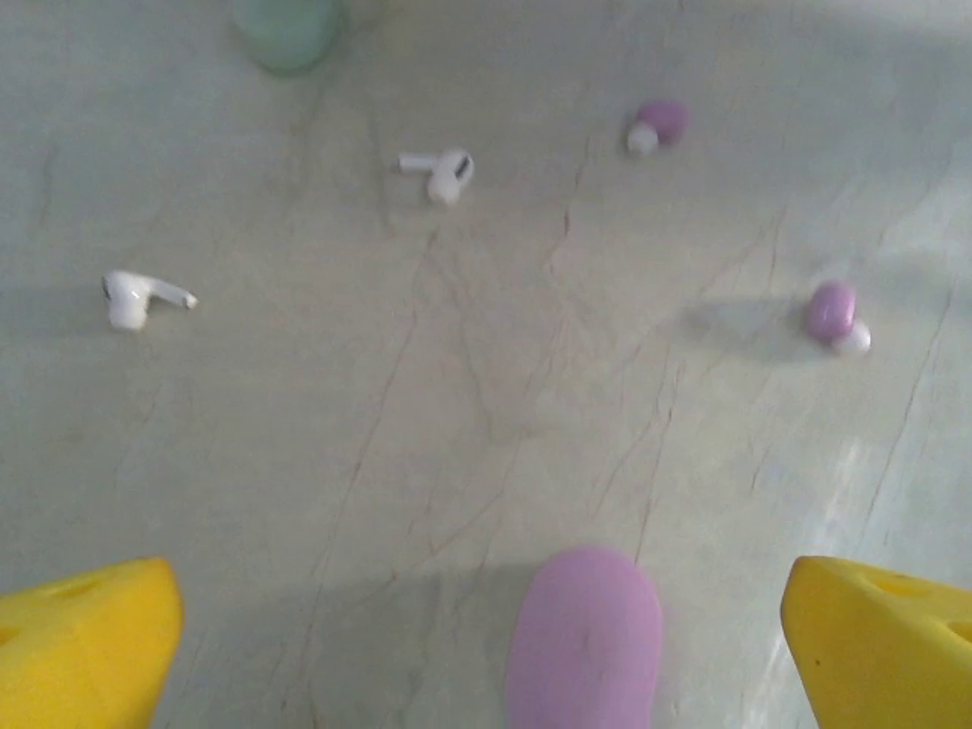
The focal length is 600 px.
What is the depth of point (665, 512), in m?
0.201
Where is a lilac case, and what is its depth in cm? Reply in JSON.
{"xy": [586, 638], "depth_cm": 18.5}
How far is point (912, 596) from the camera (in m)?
0.072
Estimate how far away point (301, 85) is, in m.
0.270
